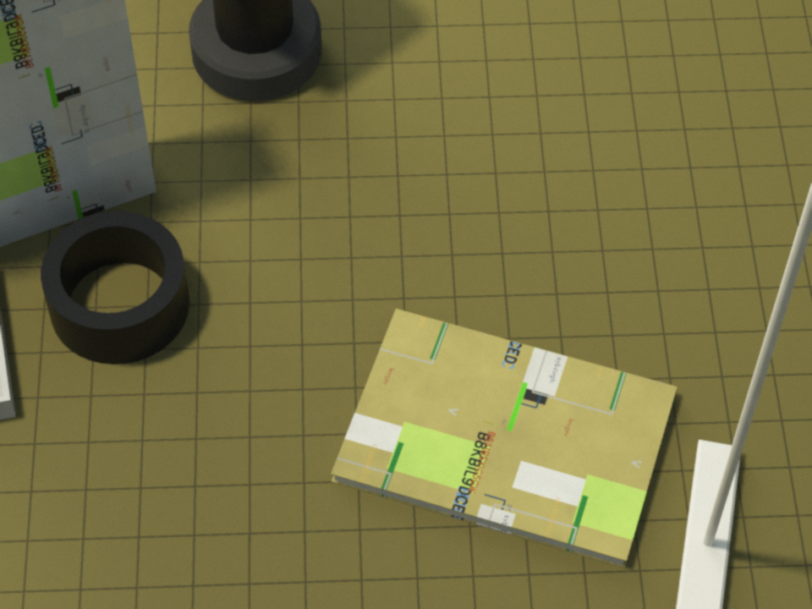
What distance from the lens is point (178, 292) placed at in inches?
55.65

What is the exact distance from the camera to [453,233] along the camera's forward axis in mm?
1498

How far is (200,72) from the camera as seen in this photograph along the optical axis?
156.7cm

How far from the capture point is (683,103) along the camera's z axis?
1.570 m

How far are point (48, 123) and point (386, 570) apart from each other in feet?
1.308

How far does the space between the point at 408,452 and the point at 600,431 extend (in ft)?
0.451

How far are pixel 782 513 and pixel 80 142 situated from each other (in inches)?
22.44

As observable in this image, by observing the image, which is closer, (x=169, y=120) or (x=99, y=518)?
(x=99, y=518)

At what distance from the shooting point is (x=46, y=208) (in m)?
1.474

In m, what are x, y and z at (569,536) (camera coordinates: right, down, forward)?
(0.112, 0.159, 1.344)

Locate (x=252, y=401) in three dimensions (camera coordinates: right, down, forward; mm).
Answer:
(-111, 70, 1415)

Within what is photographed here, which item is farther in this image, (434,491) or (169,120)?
(169,120)

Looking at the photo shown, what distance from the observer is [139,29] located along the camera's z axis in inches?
63.31

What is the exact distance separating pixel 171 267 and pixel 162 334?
0.049m

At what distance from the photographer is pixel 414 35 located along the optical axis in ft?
5.273

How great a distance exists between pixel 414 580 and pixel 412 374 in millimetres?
158

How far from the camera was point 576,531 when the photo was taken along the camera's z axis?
1.347 meters

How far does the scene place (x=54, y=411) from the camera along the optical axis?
4.622 ft

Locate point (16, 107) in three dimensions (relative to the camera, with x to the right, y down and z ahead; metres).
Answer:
(-0.273, -0.138, 1.372)

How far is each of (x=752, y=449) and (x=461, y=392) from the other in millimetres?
211

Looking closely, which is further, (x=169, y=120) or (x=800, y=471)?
(x=169, y=120)
